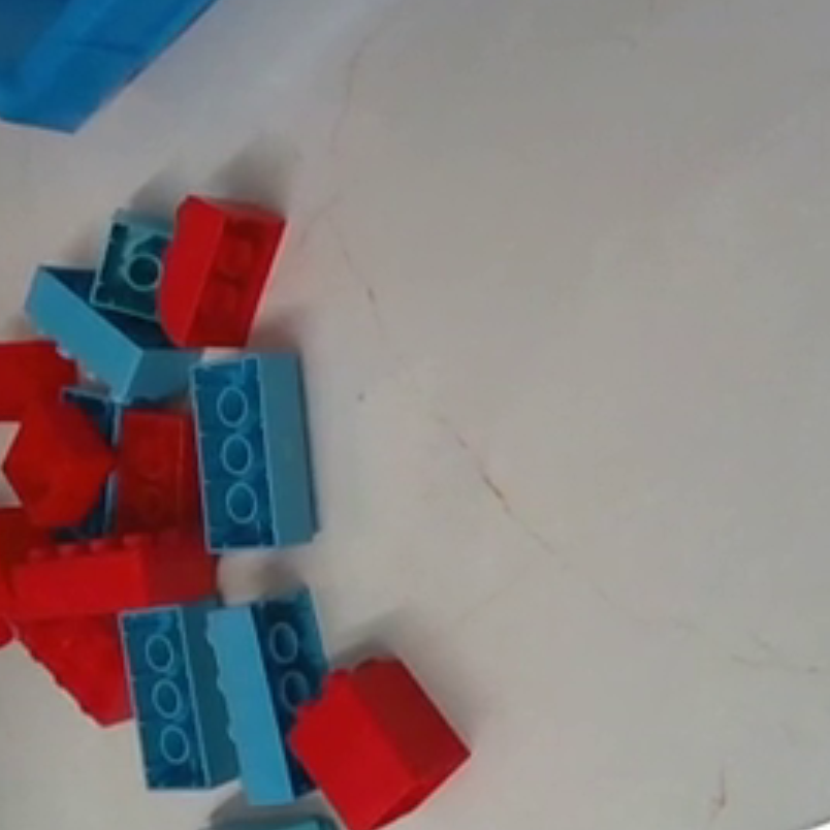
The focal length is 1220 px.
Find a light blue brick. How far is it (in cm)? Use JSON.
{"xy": [267, 639], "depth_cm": 39.3}
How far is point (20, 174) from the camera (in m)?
0.500
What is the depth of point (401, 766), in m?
0.356
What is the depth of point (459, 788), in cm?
37.9
